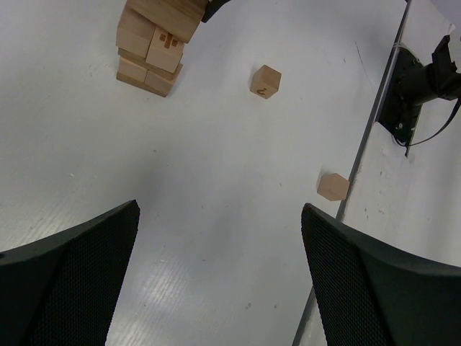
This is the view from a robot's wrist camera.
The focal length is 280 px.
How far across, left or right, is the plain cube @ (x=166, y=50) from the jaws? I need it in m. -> Left 0.055 meters
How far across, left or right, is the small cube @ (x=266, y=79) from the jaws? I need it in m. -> Right 0.053 meters
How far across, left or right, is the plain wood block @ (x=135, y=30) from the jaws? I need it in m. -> Left 0.080 meters
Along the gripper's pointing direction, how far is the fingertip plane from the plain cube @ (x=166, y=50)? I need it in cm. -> Approximately 17.1 centimeters
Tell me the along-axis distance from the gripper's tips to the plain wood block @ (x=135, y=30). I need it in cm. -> Approximately 17.3 centimeters
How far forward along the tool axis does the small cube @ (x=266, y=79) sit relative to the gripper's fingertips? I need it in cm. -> Approximately 26.1 centimeters
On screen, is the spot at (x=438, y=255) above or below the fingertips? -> Below
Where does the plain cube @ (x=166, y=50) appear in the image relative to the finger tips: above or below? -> Above
